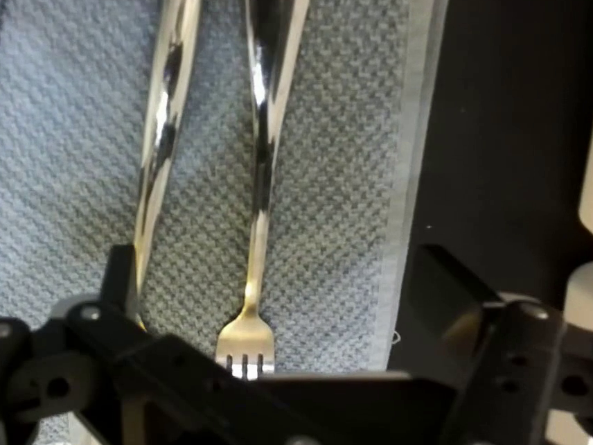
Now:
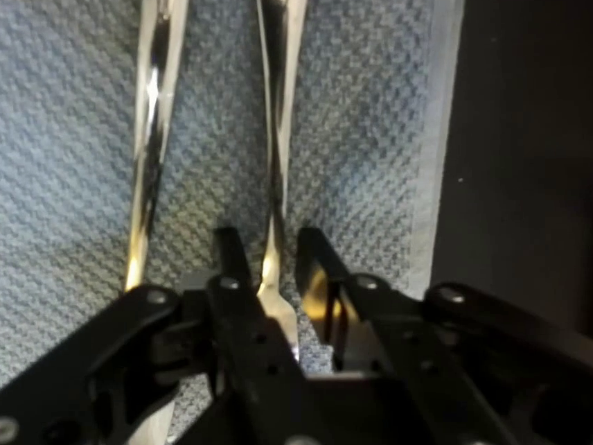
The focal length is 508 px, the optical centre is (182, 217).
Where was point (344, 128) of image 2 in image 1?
[321, 181]
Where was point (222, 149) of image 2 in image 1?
[215, 192]
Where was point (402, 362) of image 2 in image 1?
on the gripper
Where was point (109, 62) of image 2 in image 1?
[121, 117]
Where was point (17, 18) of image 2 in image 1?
[48, 79]
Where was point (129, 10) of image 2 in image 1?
[141, 77]
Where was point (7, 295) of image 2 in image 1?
[24, 301]
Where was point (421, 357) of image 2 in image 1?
on the gripper
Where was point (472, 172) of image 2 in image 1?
[436, 224]
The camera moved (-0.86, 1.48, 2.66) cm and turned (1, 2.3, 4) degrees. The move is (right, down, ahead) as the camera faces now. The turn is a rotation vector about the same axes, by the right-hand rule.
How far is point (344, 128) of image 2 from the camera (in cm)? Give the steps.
In image 1: (321, 181)
Lens distortion: small
Without the rotation = (321, 181) rotated by (-1, -2.3, -4) degrees = (297, 181)
Disparity in y = 181 - 128 = 53 px
Pixels from centre = 181 - 217 = -36 px
Depth = (focal length * move down - pixels from centre * move ahead) / disparity = (508 * 1.48 - (-36) * 2.66) / 53 = (751.84 - (-95.76)) / 53 = 847.6 / 53 = 16.0 cm
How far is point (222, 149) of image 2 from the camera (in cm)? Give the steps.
In image 1: (215, 192)
Lens distortion: small
Without the rotation = (215, 192) rotated by (-1, -2.3, -4) degrees = (193, 199)
Disparity in y = 199 - 149 = 50 px
Pixels from centre = 199 - 217 = -18 px
Depth = (focal length * move down - pixels from centre * move ahead) / disparity = (508 * 1.48 - (-18) * 2.66) / 50 = (751.84 - (-47.88)) / 50 = 799.72 / 50 = 16.0 cm
